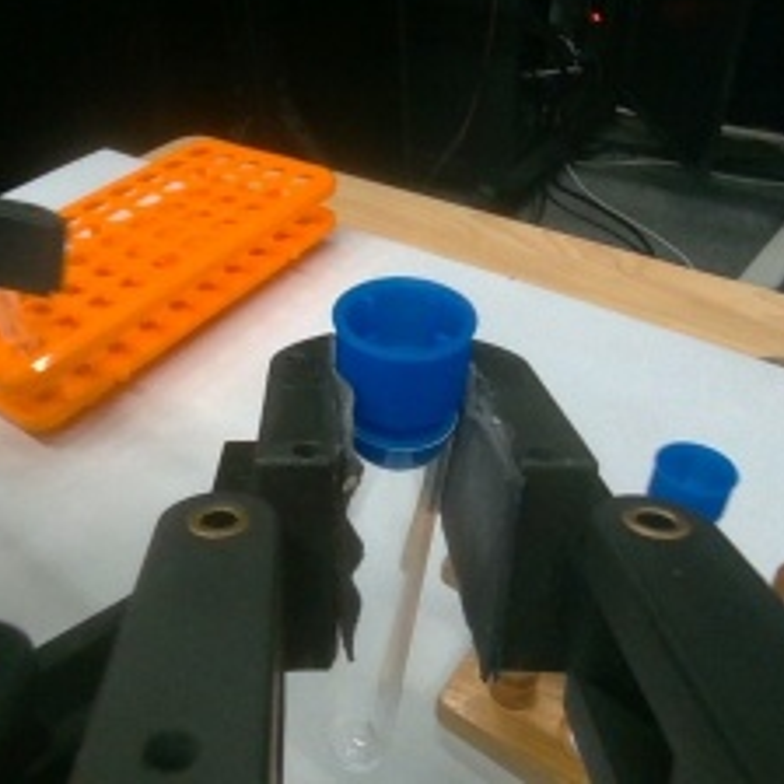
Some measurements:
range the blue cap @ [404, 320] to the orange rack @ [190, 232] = 36.1 cm.
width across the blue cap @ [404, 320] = 1.3 cm.
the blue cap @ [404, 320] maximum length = 2.0 cm.
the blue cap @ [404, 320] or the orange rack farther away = The orange rack.
